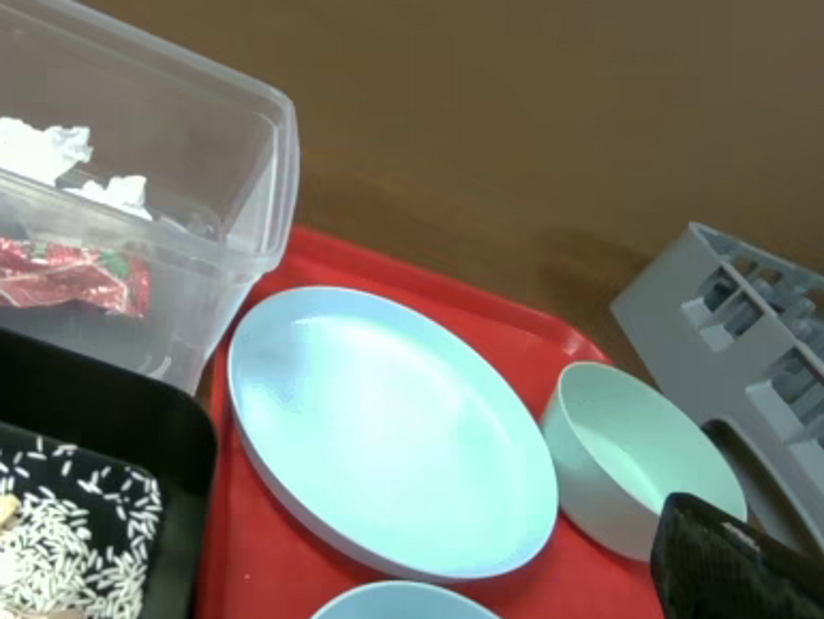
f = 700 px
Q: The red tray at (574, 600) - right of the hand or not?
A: yes
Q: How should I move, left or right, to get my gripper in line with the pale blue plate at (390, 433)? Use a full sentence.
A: To reach the pale blue plate at (390, 433), the hand has to go right.
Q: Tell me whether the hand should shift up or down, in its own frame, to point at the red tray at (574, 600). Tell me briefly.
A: Shift down.
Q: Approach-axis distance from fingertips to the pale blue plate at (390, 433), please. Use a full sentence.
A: Along the gripper's pointing direction, the pale blue plate at (390, 433) lies ahead of the fingertips by 22.5 cm.
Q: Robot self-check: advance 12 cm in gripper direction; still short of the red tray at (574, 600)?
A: yes
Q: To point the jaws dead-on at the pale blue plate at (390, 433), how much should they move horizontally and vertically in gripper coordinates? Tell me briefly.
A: It's 3.7 cm to the right and 16.0 cm down.
